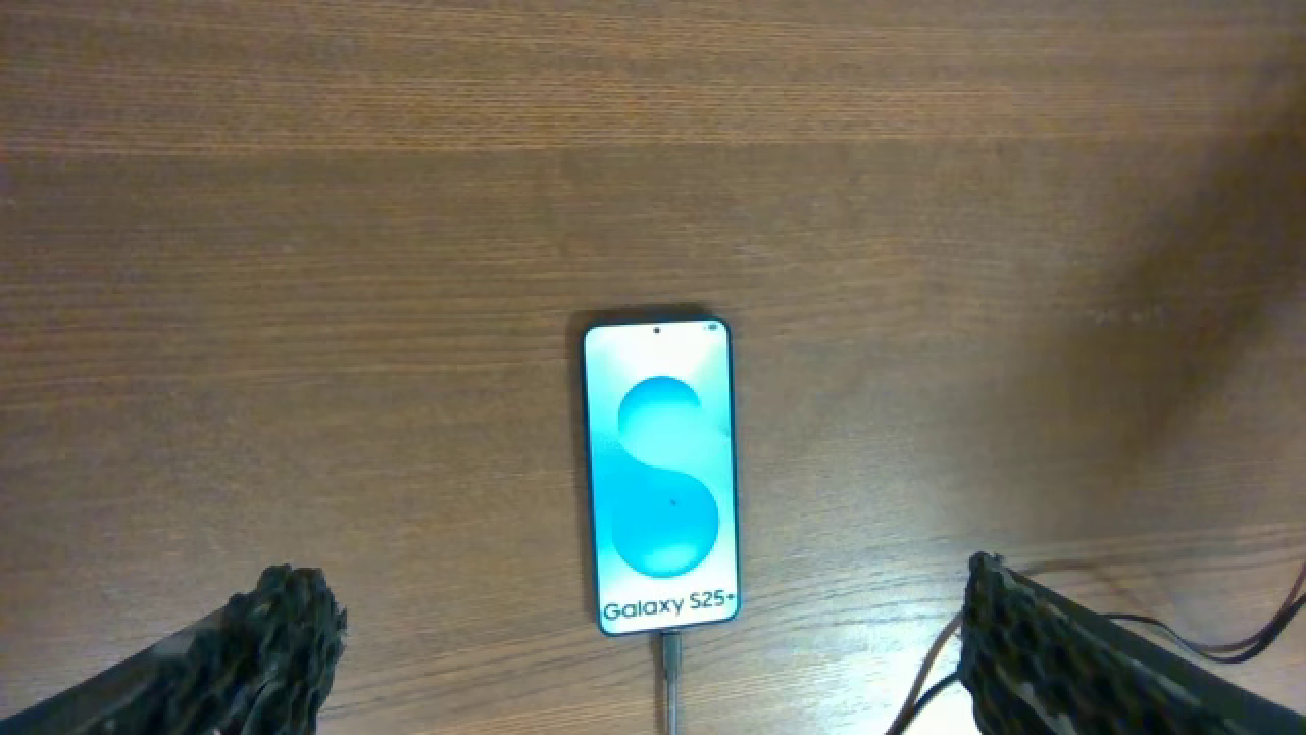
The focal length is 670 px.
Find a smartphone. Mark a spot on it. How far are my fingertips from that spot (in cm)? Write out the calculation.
Where the fingertips would meet: pixel (647, 603), depth ≈ 9.5 cm
Smartphone: pixel (660, 370), depth ≈ 32.7 cm
Forward = object depth − fingertip depth = 32.7 − 9.5 = 23.2 cm
Right of the fingertips ≈ 0.4 cm
Down from the fingertips ≈ -3.3 cm
Distance = √(forward² + right² + down²) = √(23.2² + 0.4² + (-3.3)²) = 23.4 cm
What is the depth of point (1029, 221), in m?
0.374
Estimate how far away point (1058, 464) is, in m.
0.389
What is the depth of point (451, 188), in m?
0.312
